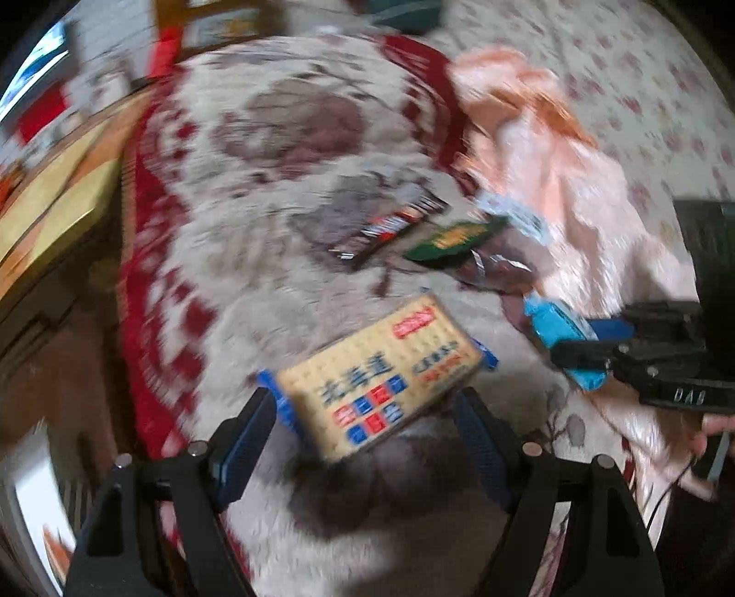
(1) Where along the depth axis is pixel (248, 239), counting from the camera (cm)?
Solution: around 20.6 cm
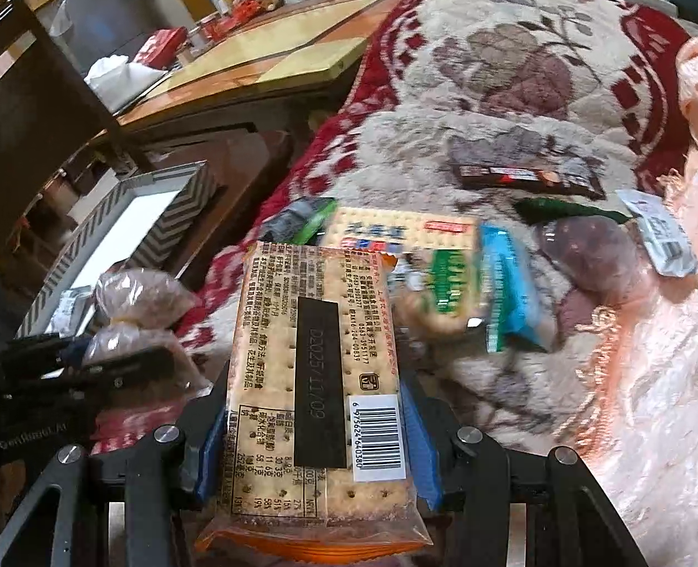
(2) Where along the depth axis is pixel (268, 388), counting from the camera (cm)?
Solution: around 9.5 cm
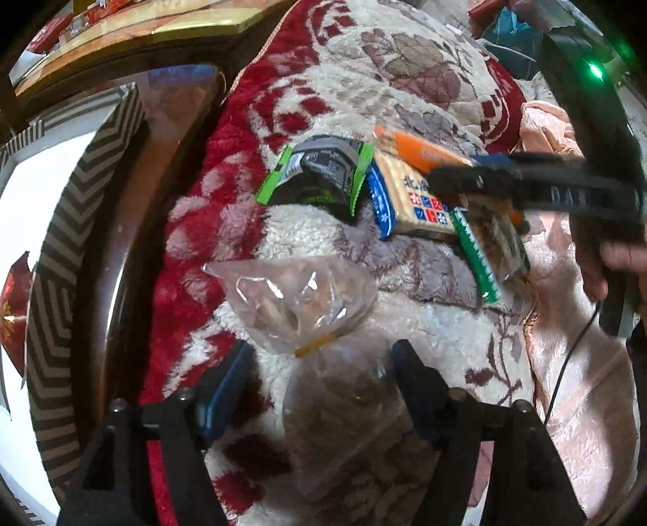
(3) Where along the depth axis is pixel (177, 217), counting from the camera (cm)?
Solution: around 12.9 cm
